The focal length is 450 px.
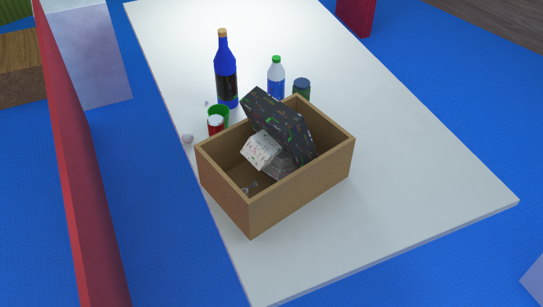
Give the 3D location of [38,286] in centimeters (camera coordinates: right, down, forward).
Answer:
(-96.4, 55.1, 186.5)

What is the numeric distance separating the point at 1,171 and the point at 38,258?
61.3 cm

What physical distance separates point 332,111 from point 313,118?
244 mm

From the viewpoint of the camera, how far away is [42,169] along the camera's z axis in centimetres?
230.0

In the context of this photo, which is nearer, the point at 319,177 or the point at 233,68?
the point at 319,177

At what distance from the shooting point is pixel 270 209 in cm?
121.4

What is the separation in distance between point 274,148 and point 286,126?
3.92 inches

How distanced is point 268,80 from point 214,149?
0.39 metres

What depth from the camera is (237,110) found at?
1621mm

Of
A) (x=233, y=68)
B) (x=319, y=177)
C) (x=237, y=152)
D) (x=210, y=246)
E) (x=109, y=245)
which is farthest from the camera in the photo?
(x=210, y=246)

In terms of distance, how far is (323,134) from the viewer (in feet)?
4.57

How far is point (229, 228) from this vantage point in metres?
1.28

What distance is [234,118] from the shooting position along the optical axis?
62.69 inches

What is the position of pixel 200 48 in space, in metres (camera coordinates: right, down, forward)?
(-0.294, -0.435, 1.881)

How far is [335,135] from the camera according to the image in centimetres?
134.2

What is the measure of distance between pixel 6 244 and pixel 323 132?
1.54 m

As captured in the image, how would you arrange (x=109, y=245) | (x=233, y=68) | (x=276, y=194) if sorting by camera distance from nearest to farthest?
1. (x=276, y=194)
2. (x=233, y=68)
3. (x=109, y=245)

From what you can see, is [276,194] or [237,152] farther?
[237,152]

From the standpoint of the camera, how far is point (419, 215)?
1.31 m

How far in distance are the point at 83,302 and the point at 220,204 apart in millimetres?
457

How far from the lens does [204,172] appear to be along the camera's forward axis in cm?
129.5

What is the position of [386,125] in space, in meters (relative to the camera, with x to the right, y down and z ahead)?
(0.401, -0.097, 1.571)
